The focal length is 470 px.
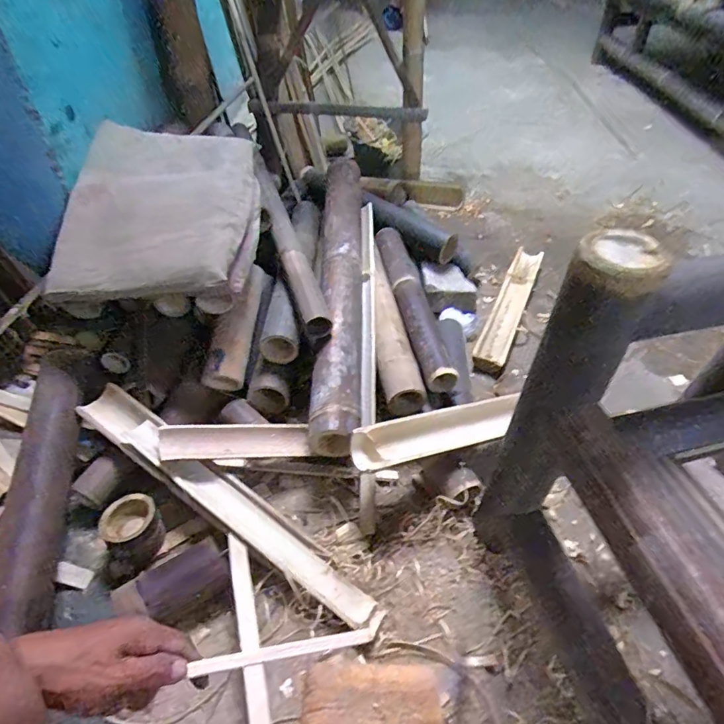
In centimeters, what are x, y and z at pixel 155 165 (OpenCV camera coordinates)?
(-37.2, -35.5, 85.6)

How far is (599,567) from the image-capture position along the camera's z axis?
70.6 centimetres

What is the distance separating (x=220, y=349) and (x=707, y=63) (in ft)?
6.81

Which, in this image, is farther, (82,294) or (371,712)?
(82,294)

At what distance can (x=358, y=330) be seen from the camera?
83.5 centimetres

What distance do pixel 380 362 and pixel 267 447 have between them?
242 millimetres

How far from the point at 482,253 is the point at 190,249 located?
80.2 cm

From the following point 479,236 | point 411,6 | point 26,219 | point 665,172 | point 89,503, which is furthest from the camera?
point 665,172

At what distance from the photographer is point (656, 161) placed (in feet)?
5.49

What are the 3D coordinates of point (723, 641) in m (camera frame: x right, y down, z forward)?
(0.254, 0.196, 0.333)

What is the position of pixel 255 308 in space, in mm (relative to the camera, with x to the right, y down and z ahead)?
(-193, -97, 861)

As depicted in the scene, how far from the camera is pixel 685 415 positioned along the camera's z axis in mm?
488

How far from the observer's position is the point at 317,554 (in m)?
0.69

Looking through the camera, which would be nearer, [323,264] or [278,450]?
[278,450]

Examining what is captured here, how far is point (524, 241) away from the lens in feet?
4.46

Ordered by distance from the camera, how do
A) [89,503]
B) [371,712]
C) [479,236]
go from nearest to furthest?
[371,712]
[89,503]
[479,236]

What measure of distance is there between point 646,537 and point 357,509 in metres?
0.45

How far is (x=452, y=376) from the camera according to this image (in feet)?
2.62

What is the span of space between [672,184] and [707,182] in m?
0.12

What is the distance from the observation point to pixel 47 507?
675 millimetres

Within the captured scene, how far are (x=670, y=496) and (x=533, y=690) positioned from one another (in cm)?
35.3

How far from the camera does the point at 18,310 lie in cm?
77.0

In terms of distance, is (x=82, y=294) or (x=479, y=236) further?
(x=479, y=236)
